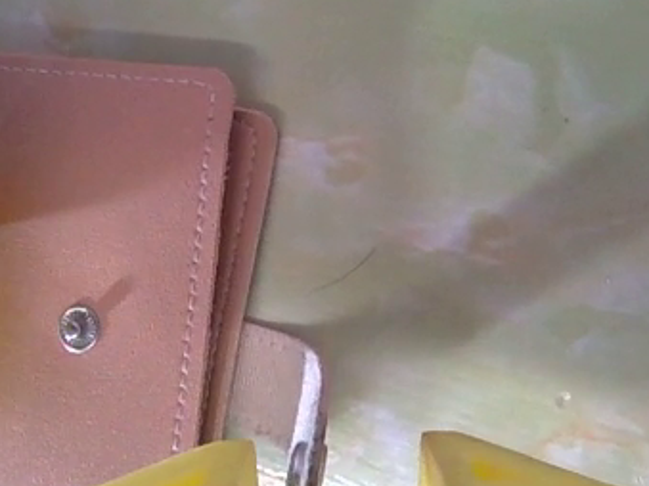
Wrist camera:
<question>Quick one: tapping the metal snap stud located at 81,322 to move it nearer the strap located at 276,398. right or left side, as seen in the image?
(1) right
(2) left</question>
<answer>2</answer>
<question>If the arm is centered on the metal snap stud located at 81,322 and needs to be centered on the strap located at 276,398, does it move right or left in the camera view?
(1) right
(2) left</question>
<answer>1</answer>
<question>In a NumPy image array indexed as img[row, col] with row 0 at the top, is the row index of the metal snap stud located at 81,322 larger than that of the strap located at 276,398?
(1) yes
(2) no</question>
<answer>2</answer>
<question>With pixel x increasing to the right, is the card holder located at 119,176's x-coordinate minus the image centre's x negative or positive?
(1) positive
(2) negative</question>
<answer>2</answer>
